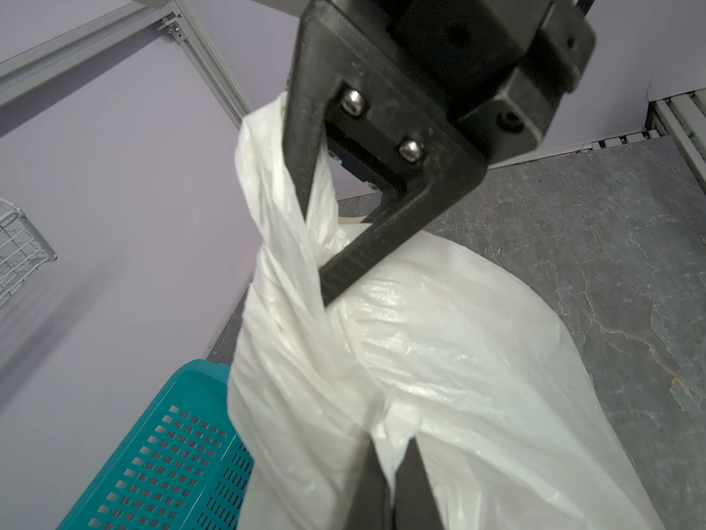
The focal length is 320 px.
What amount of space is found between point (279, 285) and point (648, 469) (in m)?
0.324

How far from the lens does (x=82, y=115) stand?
488 millimetres

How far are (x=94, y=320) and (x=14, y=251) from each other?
0.198 m

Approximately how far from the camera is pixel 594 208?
40.1cm

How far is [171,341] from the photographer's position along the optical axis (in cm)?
55.7

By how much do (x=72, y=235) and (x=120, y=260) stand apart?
0.199 ft

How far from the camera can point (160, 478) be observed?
14.88 inches

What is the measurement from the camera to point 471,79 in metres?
0.085

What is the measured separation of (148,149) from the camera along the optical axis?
559mm

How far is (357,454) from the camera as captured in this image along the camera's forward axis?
0.085 m

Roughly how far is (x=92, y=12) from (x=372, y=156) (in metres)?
0.625

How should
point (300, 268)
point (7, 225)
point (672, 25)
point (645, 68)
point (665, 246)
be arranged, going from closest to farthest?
1. point (300, 268)
2. point (7, 225)
3. point (665, 246)
4. point (672, 25)
5. point (645, 68)

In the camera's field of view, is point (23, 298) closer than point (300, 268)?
No

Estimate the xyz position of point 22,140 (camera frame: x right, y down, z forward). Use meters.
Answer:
(-0.395, -0.140, 0.435)

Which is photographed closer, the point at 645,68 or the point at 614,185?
the point at 614,185

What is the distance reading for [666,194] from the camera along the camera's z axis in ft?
1.195

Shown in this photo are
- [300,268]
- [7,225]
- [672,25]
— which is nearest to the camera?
[300,268]

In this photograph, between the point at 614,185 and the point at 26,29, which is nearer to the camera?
the point at 614,185

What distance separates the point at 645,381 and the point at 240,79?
76.4 centimetres

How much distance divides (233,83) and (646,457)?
2.613 feet

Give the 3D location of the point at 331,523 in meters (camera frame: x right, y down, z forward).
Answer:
(-0.005, 0.062, 0.084)

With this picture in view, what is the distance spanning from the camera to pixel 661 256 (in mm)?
323

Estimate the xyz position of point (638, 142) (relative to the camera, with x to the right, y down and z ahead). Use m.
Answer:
(0.425, -0.170, 0.434)
